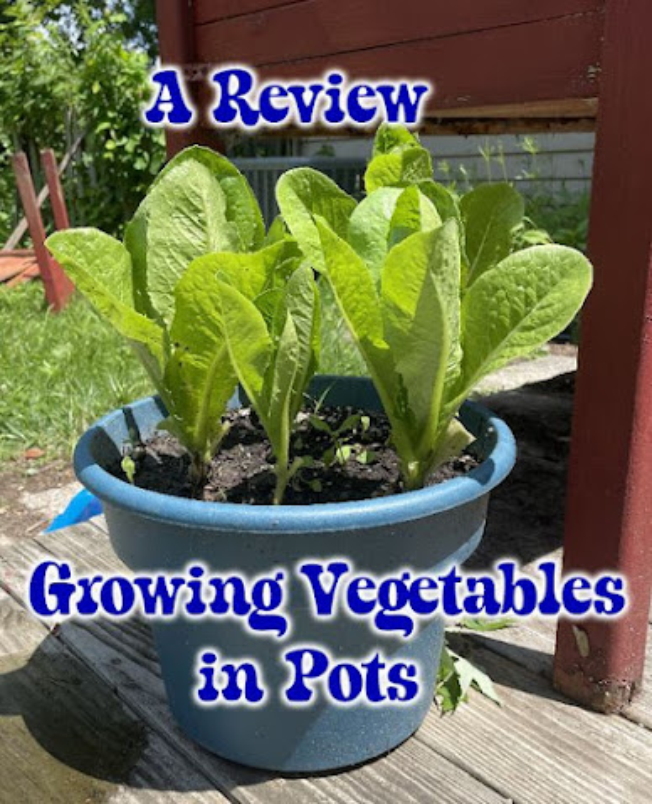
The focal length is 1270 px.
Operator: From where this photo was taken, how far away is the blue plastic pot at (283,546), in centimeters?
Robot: 88.6 cm.
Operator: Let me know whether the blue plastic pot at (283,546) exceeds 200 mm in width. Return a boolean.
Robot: True
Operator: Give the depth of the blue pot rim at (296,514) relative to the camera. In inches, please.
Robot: 33.9 in.
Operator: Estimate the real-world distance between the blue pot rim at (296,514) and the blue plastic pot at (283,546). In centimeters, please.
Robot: 3.7 cm.
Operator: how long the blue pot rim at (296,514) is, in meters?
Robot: 0.285 m.
